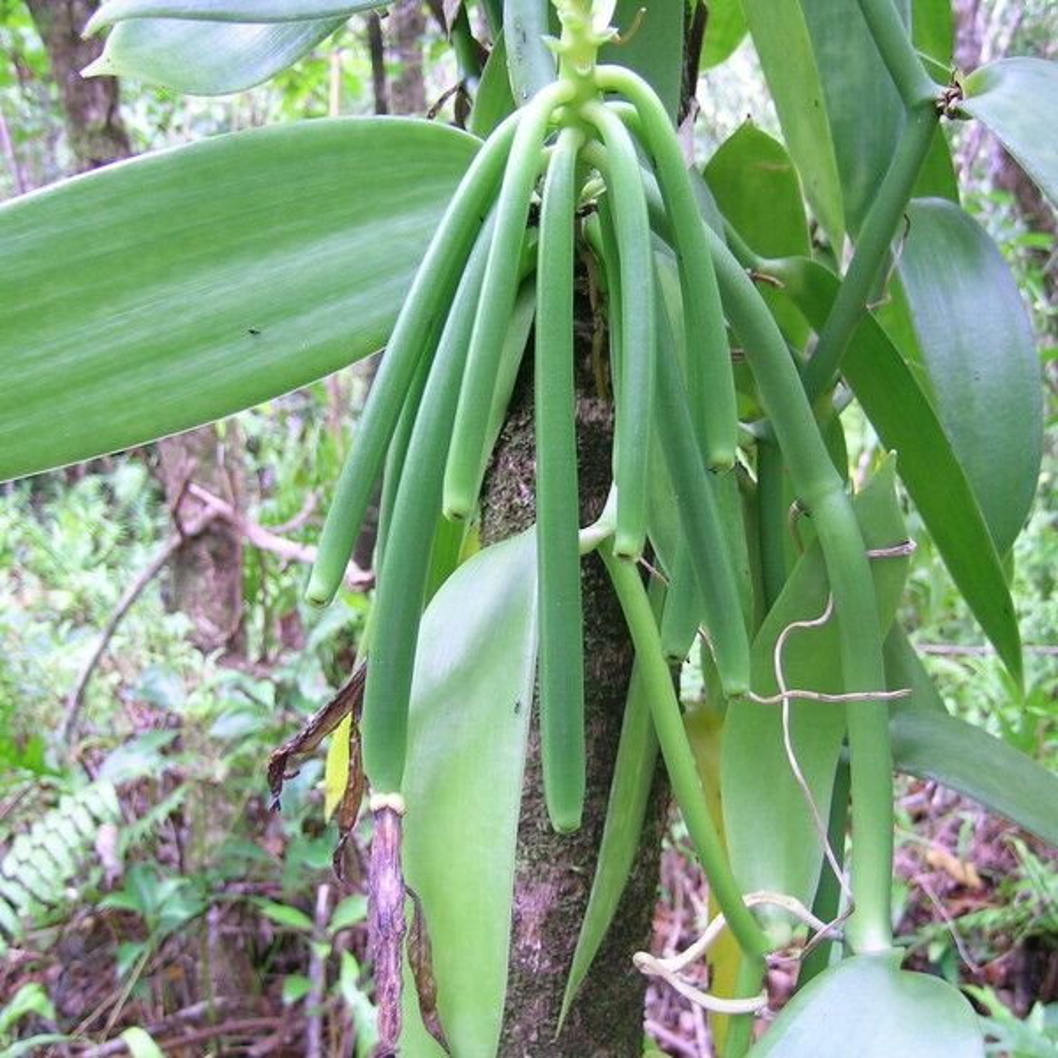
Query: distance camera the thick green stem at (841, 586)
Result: Measured from the camera, the thick green stem at (841, 586) is 41.9 cm away.
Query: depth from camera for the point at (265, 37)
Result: Relative to the camera, the point at (265, 37) sits at a depth of 47.1 cm.
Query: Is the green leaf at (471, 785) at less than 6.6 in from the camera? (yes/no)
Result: no
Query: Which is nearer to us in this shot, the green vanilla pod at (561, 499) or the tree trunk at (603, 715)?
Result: Comparing the green vanilla pod at (561, 499) and the tree trunk at (603, 715), the smaller distance from the camera belongs to the green vanilla pod.
